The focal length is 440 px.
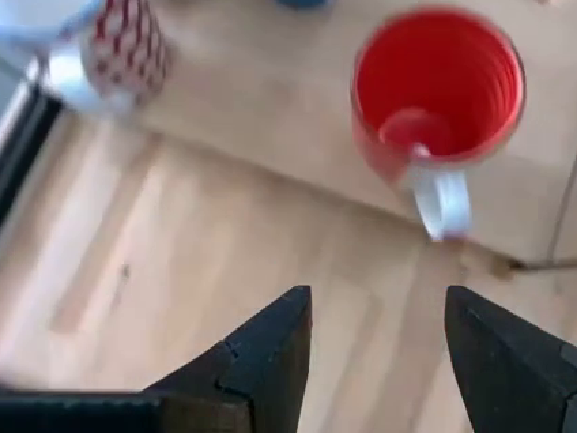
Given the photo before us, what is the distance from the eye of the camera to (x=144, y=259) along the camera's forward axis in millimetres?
375

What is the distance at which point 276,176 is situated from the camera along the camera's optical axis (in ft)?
1.226

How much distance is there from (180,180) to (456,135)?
0.740ft

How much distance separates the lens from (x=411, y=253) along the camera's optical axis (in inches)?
13.66

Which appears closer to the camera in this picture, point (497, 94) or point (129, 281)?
point (497, 94)

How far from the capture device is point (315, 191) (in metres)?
0.367

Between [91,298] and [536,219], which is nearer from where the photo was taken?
[536,219]

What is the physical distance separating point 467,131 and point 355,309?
160 mm

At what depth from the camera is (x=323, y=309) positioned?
349mm

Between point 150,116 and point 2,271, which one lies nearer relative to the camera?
point 150,116

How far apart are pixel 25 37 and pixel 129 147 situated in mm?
150

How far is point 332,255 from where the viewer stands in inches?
13.99

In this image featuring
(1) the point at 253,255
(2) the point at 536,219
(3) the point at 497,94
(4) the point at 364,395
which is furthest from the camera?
(1) the point at 253,255

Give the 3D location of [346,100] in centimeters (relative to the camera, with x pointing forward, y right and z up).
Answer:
(32.9, 4.4, 8.7)

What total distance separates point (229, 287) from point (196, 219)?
0.063 meters

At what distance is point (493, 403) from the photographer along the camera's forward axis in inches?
2.96

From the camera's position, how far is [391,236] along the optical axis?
1.154 ft

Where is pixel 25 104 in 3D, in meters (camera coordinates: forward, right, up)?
(0.406, -0.222, 0.095)

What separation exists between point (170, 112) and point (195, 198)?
7.2 centimetres

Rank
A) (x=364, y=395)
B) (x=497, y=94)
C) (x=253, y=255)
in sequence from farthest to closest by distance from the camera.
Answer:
(x=253, y=255)
(x=364, y=395)
(x=497, y=94)

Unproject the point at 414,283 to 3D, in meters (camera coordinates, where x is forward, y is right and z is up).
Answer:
(0.342, 0.101, -0.054)

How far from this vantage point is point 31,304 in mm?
380

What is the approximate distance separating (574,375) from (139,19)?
0.969ft
